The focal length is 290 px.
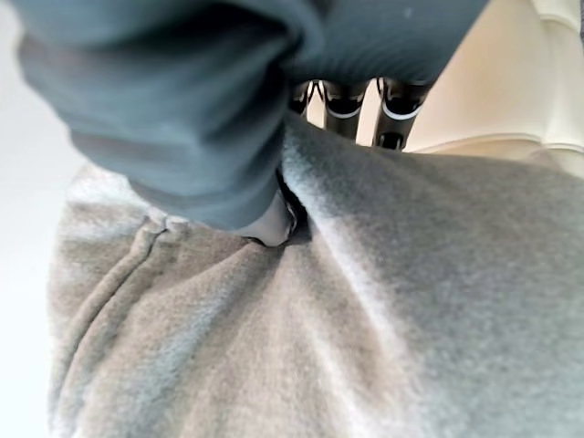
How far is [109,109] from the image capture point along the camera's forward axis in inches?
1.54

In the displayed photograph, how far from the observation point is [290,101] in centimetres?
8.3

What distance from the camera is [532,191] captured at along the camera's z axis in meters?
0.065

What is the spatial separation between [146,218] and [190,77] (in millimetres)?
85

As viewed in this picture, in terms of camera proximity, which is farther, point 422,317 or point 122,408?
point 122,408

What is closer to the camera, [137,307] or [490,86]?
[137,307]

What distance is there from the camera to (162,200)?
0.189 feet

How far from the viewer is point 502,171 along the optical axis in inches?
2.76

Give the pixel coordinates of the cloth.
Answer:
(365, 319)

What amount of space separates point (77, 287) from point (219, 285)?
0.060 m

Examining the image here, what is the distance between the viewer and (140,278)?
9.8 centimetres

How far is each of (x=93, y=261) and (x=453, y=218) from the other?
0.119 m

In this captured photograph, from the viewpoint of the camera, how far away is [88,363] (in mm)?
85

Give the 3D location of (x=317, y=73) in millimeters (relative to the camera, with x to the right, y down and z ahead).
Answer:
(8, -35, 64)

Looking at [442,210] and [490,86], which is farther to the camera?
[490,86]

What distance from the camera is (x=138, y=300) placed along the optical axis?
3.69 inches

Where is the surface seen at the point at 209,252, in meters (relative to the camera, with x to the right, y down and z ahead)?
(-0.025, 0.007, 0.103)

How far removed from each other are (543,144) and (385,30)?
49.1 centimetres
